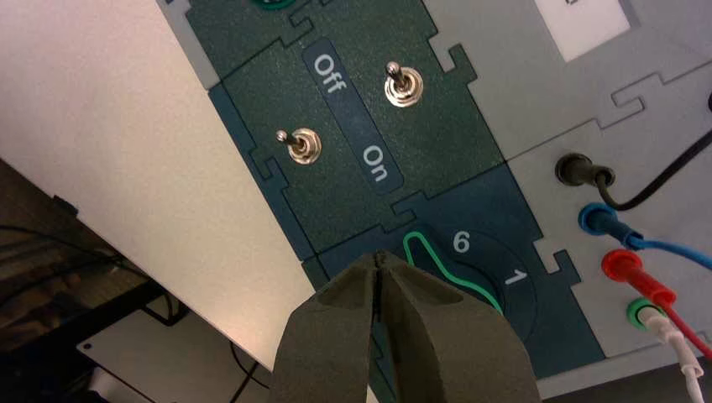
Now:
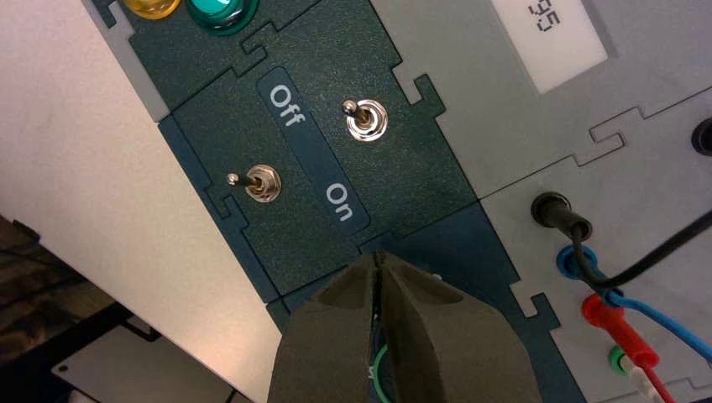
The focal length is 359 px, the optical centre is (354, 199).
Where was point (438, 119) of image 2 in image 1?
[470, 86]
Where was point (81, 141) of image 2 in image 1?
[121, 120]
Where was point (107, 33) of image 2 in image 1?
[166, 8]
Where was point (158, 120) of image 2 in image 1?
[208, 88]
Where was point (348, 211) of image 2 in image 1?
[383, 172]
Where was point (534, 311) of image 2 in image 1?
[556, 268]
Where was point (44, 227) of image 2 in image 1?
[82, 202]
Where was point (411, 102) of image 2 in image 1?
[445, 69]
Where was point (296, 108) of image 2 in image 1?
[338, 76]
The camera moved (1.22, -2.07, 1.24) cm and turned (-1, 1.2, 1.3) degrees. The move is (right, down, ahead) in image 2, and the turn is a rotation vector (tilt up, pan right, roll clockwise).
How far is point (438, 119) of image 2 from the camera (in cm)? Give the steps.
In image 1: (470, 86)
Lens distortion: small
With the camera's turn undone = (470, 86) rotated by (1, -1.2, -1.3) degrees = (460, 77)
Shift in y = 77 - 119 = -42 px
Pixels from centre = 77 - 199 = -122 px
Depth = (focal length · move down - pixels from centre · move ahead) / shift = (359 · (-2.07) - (-122) · 1.24) / (-42) = (-743.13 - (-151.28)) / (-42) = -591.85 / (-42) = 14.1 cm
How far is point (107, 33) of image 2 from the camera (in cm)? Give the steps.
In image 1: (166, 8)
Lens distortion: small
With the camera's turn undone = (166, 8) rotated by (1, -1.2, -1.3) degrees = (150, 2)
Shift in x = 150 - 107 = 43 px
Pixels from centre = 150 - 354 = -204 px
Depth = (focal length · move right - pixels from centre · move ahead) / shift = (359 · 1.22 - (-204) · 1.24) / 43 = (437.98 - (-252.96)) / 43 = 690.94 / 43 = 16.1 cm
